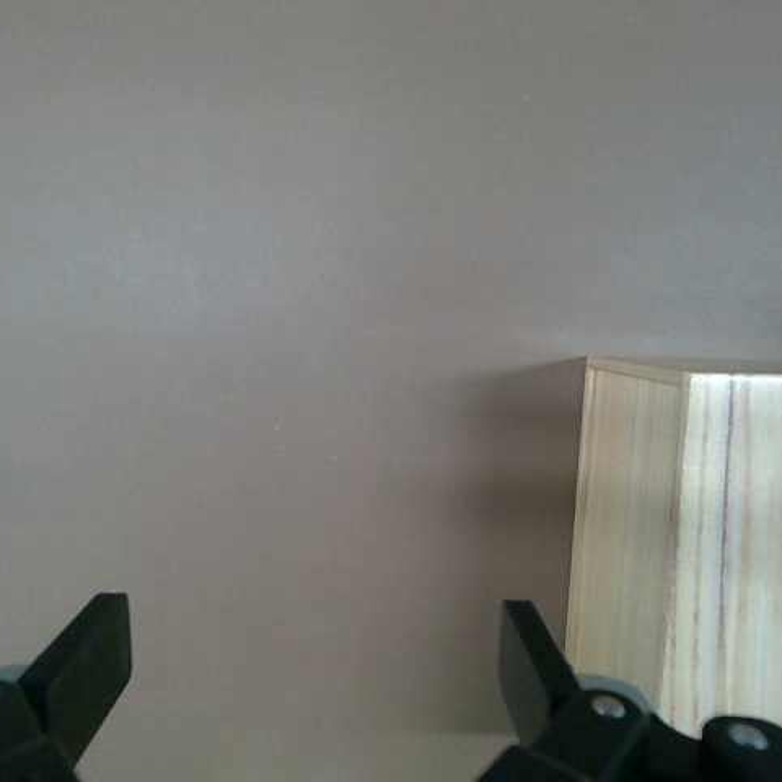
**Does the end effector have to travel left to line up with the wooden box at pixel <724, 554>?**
nope

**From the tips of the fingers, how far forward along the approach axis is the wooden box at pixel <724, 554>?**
10.4 inches

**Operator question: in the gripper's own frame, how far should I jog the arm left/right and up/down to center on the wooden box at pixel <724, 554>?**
10.4 inches right, 2.7 inches down

